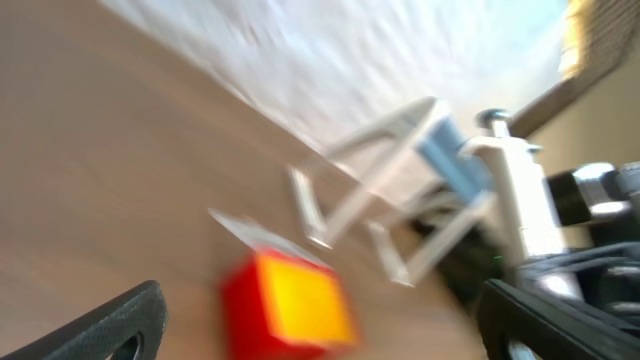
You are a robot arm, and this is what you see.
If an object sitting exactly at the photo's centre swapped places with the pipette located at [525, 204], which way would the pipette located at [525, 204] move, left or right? left
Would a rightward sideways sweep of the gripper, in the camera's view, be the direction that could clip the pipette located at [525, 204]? yes
